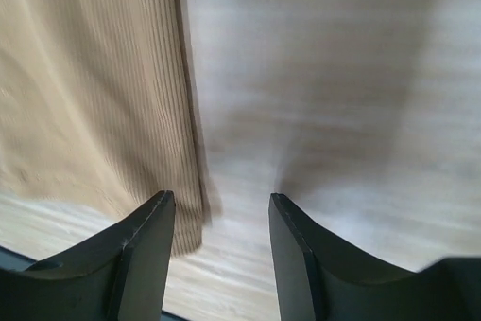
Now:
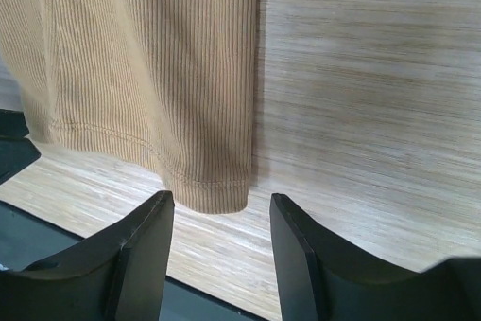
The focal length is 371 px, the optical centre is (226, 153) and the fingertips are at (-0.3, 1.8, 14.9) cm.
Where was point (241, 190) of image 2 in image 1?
[193, 232]
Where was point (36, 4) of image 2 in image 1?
out of view
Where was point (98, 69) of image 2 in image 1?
[41, 122]
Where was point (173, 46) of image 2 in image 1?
[106, 102]
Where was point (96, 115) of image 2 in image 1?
[45, 165]
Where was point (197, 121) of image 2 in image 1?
[140, 170]
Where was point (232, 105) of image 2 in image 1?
[174, 154]
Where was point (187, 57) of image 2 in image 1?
[121, 111]
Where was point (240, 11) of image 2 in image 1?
[168, 69]
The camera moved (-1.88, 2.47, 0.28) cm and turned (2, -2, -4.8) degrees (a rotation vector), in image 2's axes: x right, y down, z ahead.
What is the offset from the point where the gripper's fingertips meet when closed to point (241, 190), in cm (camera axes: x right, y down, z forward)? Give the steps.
Match in image 1: (193, 232)
Lens distortion: small
Without the rotation = (193, 232) rotated by (-2, 2, 4.8) degrees = (199, 243)
Shift in y = 243 - 190 = 53 px
Pixels from centre = 243 - 153 = 90 px
Depth = (focal length * move down - pixels from centre * move ahead) / shift = (371 * 2.47 - 90 * 0.28) / 53 = (916.37 - 25.2) / 53 = 891.17 / 53 = 16.8 cm
Right of the camera = (x - centre x) * depth / focal length = (241 - 226) * 16.8 / 371 = 0.7 cm
Down from the camera = (y - centre y) * depth / focal length = (190 - 153) * 16.8 / 371 = 1.7 cm
From the fingertips = (right, down, depth) - fingertips = (0.7, 1.7, 16.8) - (-0.3, 1.8, 14.9) = (1.0, -0.1, 1.9) cm
Between the fingers? maybe
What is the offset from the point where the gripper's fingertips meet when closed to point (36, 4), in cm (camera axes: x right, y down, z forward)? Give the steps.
Match in image 1: out of view, so can't triangulate
Estimated depth: about 18.1 cm
Right of the camera: about -9.4 cm
Down from the camera: about -7.4 cm
From the fingertips = (right, down, depth) - fingertips = (-9.4, -7.4, 18.1) - (-0.3, 1.8, 14.9) = (-9.1, -9.2, 3.2) cm
Between the fingers? no
